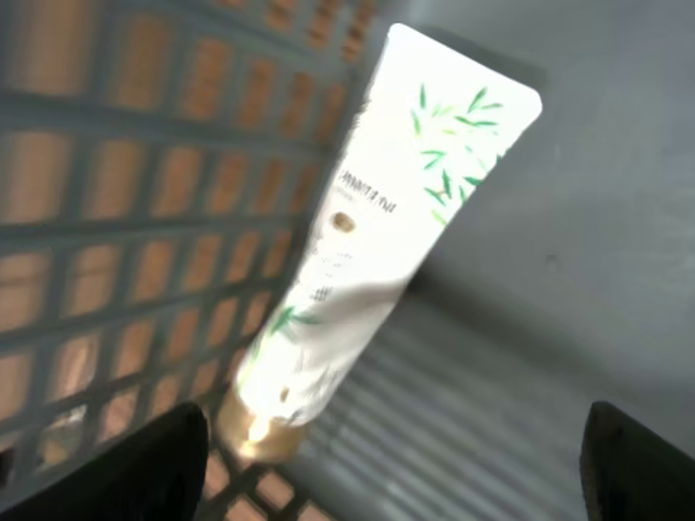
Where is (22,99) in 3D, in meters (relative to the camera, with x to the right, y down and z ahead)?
(-0.078, -0.039, 0.119)

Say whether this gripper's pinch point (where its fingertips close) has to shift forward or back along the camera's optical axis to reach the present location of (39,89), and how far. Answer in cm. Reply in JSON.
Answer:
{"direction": "forward", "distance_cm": 2.6}

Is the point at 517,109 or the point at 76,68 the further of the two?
the point at 517,109

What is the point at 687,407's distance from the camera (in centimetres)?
18.3

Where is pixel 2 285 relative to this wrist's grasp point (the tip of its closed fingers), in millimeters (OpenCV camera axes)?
(-104, -27, 45)

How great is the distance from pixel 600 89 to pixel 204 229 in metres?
0.168

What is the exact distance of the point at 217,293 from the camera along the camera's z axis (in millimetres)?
216

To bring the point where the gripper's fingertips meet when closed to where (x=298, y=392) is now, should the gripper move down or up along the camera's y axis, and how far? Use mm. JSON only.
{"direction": "down", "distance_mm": 29}

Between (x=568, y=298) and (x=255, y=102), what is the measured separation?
0.152 metres

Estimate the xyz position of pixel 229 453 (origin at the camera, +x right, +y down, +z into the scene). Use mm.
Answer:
(-64, 107, 264)

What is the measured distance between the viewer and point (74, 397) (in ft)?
0.597

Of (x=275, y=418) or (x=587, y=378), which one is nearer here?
(x=587, y=378)

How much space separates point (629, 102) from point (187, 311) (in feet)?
0.659

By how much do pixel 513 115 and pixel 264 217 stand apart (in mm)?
114

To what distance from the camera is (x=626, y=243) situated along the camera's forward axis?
185mm

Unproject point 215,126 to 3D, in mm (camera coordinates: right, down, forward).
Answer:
(-46, -47, 168)

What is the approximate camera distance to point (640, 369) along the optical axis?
0.189m

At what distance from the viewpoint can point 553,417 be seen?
21.0 centimetres

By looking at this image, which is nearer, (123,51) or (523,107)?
(123,51)

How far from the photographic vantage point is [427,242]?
20.5 cm

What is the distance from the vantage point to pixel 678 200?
0.571 ft

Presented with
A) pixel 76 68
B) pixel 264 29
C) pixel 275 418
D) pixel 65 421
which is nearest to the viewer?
pixel 76 68

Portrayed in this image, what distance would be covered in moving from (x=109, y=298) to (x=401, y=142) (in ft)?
0.410

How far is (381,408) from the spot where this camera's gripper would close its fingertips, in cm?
16.5

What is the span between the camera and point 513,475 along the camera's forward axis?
224mm

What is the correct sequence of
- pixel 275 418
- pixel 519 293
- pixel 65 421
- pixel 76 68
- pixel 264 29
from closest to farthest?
pixel 76 68
pixel 264 29
pixel 65 421
pixel 519 293
pixel 275 418

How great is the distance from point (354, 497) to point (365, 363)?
3.18 inches
